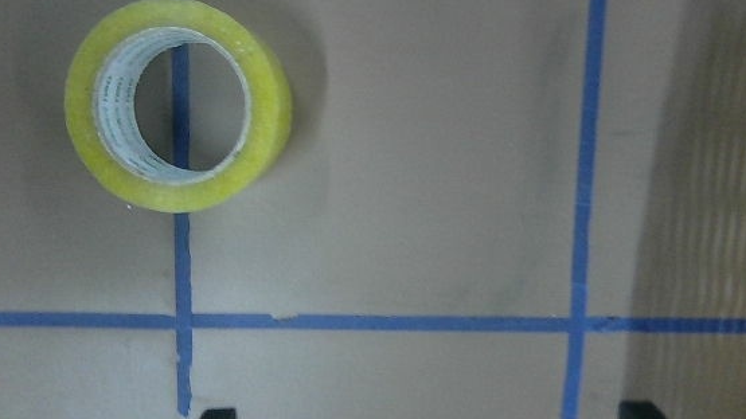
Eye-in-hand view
Does the tape surpass 21 centimetres in width?
No.
